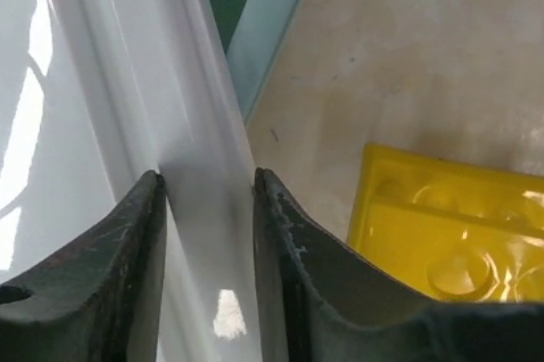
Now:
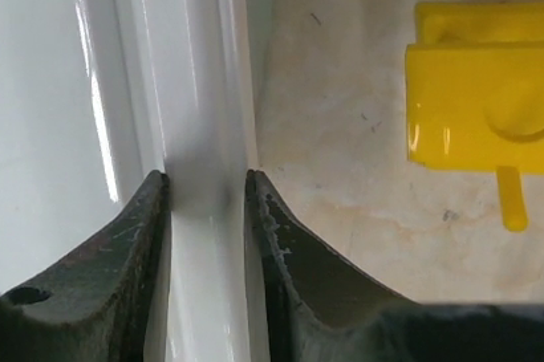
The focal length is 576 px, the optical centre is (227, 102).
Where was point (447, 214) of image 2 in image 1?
hidden
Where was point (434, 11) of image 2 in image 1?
[381, 154]
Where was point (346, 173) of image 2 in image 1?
hidden
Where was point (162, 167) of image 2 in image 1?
moved
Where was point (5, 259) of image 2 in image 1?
out of view
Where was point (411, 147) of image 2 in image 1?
hidden
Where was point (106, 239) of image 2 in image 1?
on the gripper
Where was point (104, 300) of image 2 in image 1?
on the gripper
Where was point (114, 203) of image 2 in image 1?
hidden
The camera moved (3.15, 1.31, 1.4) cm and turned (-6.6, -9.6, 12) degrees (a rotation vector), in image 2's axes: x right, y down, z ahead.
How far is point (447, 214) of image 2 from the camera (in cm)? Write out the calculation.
Match in image 1: hidden, so can't triangulate
Depth by eye ≈ 28.7 cm
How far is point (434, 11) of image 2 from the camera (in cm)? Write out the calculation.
Match in image 1: (381, 154)
Lens distortion: small
Without the rotation = (381, 154) rotated by (6.6, 9.6, -12) degrees = (491, 43)
Disparity in x = 491 − 434 = 57 px
Pixels from centre = 491 − 227 = 264 px
Depth = (focal length × move right − pixels from centre × move ahead) / disparity = (576 × 3.15 − 264 × 1.4) / 57 = (1814.4 − 369.6) / 57 = 1444.8 / 57 = 25.3 cm
